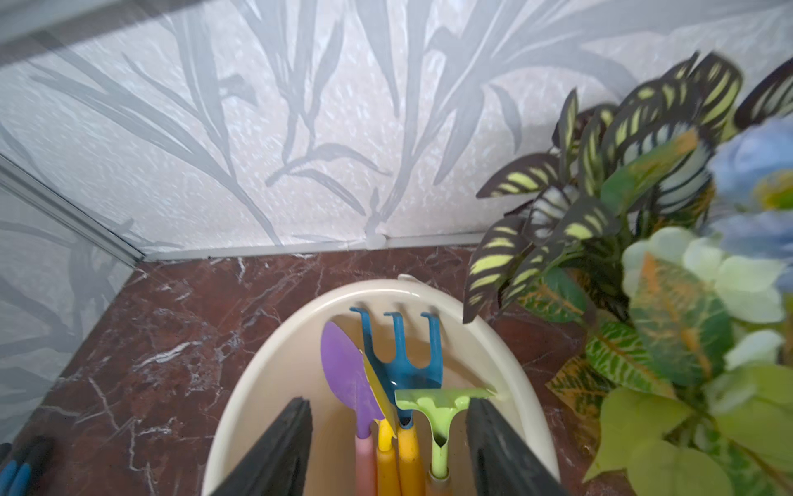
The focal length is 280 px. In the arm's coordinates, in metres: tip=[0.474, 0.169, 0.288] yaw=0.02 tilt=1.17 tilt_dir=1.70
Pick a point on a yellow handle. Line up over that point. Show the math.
Yellow handle: pixel (411, 466)
Where the gripper would land: (443, 461)
Error right in the image: about -0.030 m
Error up in the image: about -0.001 m
Image right, in the arm's axes = (cos(yaw), sin(yaw)) = (cos(0.02), sin(0.02)) = (1.000, 0.020)
Image up, in the arm's axes = (-sin(yaw), cos(yaw)) = (-0.020, 1.000)
Move = error right * image right + error up * image up = -0.030 * (1.000, 0.020) + (-0.001) * (-0.020, 1.000) = (-0.030, -0.002) m
Target = tip + move = (0.474, 0.169) + (-0.030, -0.002) = (0.444, 0.167) m
Length of the move = sqrt((-0.030)^2 + (-0.002)^2) = 0.030 m
Lined up before moving (within 0.02 m)? 0.030 >= 0.02, so no
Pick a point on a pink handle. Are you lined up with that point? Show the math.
Pink handle: pixel (364, 445)
Where the gripper would land: (443, 461)
Error right in the image: about -0.073 m
Error up in the image: about 0.013 m
Image right, in the arm's axes = (cos(yaw), sin(yaw)) = (cos(0.02), sin(0.02)) = (1.000, 0.020)
Image up, in the arm's axes = (-sin(yaw), cos(yaw)) = (-0.020, 1.000)
Move = error right * image right + error up * image up = -0.073 * (1.000, 0.020) + 0.013 * (-0.020, 1.000) = (-0.073, 0.012) m
Target = tip + move = (0.474, 0.169) + (-0.073, 0.012) = (0.401, 0.181) m
Length of the move = sqrt((-0.073)^2 + 0.012^2) = 0.074 m
Lined up (within 0.02 m)? 0.074 >= 0.02, so no
